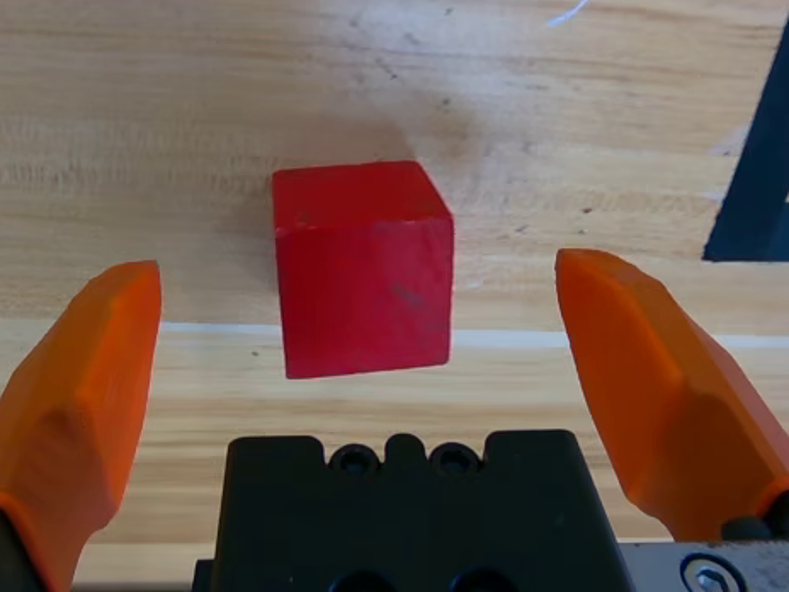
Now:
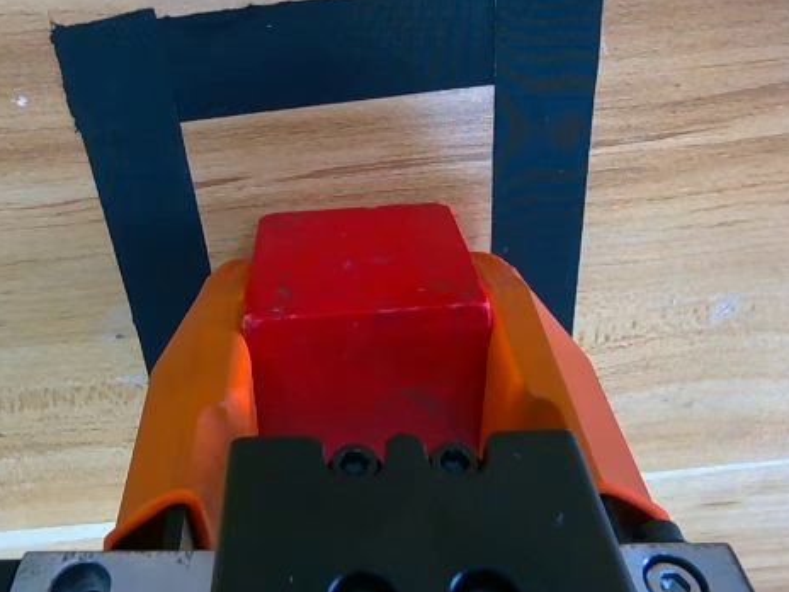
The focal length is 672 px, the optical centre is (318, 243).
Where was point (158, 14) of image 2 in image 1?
out of view
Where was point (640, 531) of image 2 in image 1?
on the gripper
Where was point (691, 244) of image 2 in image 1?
out of view
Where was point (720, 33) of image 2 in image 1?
out of view
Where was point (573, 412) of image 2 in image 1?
on the gripper
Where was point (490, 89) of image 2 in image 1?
out of view
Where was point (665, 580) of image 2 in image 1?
on the gripper
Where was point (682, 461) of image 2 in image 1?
out of view
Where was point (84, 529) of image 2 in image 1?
hidden
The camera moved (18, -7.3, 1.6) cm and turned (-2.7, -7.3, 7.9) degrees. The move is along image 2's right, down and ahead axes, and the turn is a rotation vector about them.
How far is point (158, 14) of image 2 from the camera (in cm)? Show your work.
In image 1: out of view, so can't triangulate
Depth ≈ 12.3 cm
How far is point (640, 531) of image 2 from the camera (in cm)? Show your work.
In image 1: it moves with the camera, so can't triangulate
Depth ≈ 8.3 cm
